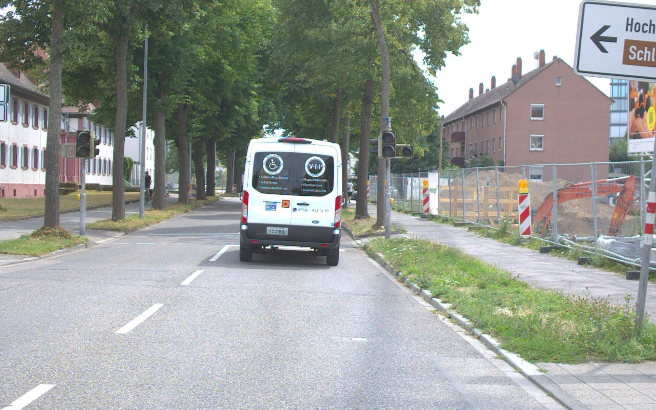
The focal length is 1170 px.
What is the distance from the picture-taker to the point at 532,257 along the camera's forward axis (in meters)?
26.1

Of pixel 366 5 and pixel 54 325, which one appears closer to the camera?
pixel 54 325

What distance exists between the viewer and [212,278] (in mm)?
19293

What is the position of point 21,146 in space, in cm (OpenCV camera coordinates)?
(-1975, -350, 7598)

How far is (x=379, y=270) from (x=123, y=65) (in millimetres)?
22172

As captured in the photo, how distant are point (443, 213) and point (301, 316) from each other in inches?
1378

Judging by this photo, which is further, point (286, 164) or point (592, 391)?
point (286, 164)

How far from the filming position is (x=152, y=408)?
8.02 m

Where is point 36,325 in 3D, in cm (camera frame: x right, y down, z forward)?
(-301, 129, 1221)

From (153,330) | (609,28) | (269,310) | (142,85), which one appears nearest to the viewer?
(609,28)

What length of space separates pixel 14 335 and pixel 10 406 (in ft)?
11.8

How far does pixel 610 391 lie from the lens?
9.13 m

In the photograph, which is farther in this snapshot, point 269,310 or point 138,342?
point 269,310

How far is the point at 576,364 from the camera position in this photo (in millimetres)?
10342

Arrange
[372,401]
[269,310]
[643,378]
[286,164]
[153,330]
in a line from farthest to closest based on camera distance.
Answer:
[286,164] → [269,310] → [153,330] → [643,378] → [372,401]

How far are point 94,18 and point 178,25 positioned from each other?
941cm

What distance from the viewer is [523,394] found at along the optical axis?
360 inches

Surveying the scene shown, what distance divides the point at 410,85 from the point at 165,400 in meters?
36.4

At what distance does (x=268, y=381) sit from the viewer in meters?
9.18

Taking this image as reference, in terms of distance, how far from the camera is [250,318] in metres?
13.7

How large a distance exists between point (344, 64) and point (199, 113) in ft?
84.2

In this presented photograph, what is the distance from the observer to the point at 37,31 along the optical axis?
3697 centimetres

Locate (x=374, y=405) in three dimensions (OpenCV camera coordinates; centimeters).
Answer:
(35, 146, 839)
